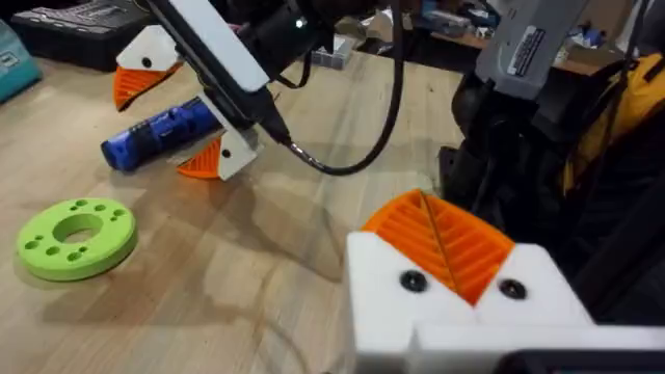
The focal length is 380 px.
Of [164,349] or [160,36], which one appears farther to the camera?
[160,36]

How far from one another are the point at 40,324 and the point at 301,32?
1.017 feet

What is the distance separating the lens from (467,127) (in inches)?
16.84

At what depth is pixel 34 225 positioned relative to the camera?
328mm

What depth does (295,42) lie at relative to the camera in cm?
33.6

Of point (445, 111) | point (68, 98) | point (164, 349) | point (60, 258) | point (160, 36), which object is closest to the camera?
point (164, 349)

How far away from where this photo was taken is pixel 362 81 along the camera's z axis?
762 mm

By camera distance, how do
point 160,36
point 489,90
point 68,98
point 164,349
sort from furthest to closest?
point 68,98
point 489,90
point 160,36
point 164,349

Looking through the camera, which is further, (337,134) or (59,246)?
(337,134)

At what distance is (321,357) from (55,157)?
380mm

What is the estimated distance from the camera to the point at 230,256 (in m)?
0.360

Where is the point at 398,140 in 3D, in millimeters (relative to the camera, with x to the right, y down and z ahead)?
(107, -78, 590)

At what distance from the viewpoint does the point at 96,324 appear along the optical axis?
28.8 cm

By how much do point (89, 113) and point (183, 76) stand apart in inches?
7.11

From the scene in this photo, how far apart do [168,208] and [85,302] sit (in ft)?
0.403

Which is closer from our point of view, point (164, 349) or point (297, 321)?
point (164, 349)

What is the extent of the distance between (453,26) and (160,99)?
5.520 ft

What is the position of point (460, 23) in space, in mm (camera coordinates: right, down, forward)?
(645, -824, 1860)

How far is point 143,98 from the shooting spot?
574 millimetres

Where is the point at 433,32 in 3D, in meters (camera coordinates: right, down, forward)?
(0.512, -0.776, 1.857)

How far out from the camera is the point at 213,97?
1.225ft

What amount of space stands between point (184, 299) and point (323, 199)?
0.192 metres

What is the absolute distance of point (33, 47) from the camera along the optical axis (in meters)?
0.617
